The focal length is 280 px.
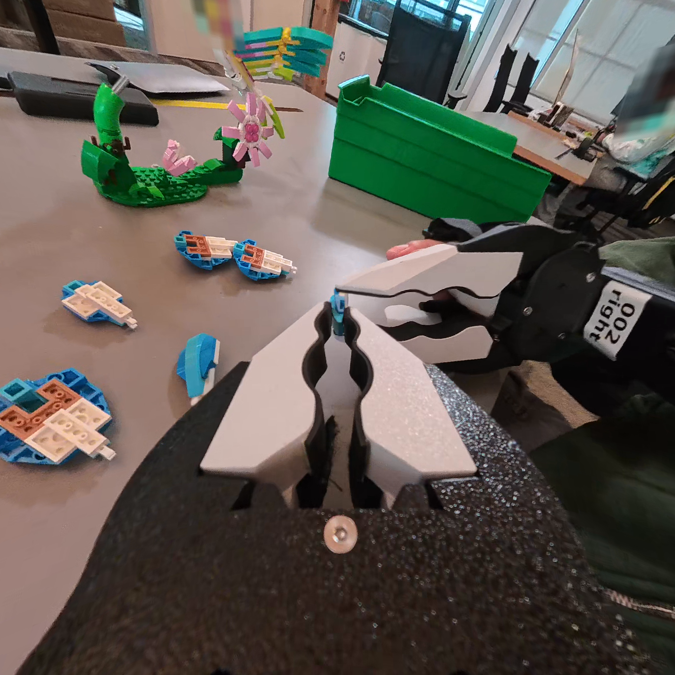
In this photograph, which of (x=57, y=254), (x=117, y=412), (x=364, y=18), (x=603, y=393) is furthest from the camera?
(x=364, y=18)

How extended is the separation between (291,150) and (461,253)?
41.8cm

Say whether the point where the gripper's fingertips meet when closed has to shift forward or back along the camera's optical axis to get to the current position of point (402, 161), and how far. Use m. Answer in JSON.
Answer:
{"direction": "forward", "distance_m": 0.222}

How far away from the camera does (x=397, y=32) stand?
164.0 cm

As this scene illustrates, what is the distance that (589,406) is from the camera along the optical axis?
0.273 metres

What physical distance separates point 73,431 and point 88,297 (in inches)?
3.29

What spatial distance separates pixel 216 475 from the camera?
2.48 inches

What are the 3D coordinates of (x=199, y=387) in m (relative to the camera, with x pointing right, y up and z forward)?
(-0.075, -0.027, 0.154)

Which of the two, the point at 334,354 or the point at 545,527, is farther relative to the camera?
the point at 334,354

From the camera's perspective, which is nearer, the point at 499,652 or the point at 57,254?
the point at 499,652

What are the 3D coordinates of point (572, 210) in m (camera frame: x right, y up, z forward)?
(2.274, 1.231, 2.744)

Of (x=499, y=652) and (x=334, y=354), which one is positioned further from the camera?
(x=334, y=354)

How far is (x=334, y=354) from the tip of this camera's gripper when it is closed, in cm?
6.4

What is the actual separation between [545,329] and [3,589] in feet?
0.915

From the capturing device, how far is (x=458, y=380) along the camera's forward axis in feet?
0.747

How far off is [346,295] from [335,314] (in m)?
0.015

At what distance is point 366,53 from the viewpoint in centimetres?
344.9

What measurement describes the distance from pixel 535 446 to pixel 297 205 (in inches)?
15.06

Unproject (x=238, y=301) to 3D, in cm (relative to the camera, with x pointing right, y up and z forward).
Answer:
(-7.5, 2.8, 21.7)

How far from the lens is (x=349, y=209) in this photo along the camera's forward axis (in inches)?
14.63

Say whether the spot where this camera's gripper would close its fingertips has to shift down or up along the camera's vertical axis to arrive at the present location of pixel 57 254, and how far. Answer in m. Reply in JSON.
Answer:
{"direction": "up", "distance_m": 0.043}

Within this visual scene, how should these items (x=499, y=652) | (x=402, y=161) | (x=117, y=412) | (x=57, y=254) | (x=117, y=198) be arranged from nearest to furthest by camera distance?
(x=499, y=652) < (x=117, y=412) < (x=57, y=254) < (x=117, y=198) < (x=402, y=161)

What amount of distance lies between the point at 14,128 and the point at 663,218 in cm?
371.9

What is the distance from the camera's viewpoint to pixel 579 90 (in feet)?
15.314

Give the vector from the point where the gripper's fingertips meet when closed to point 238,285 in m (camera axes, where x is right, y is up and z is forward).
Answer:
(-0.080, 0.026, 0.075)

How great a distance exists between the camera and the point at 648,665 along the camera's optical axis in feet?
0.433

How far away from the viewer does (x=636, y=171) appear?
7.033 feet
